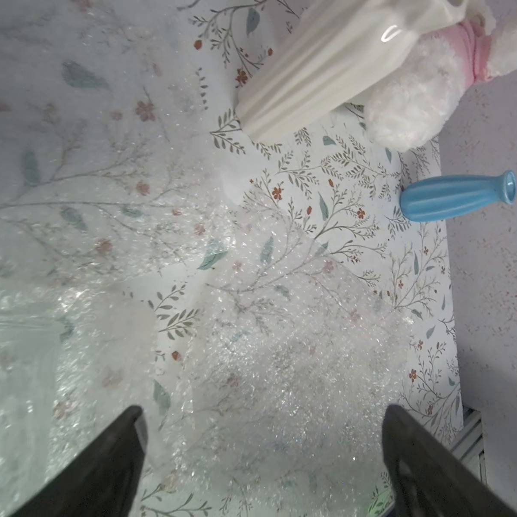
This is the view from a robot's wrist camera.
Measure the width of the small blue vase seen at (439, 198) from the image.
I'd say 4.9 cm.

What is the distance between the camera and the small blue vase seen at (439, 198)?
39.1 cm.

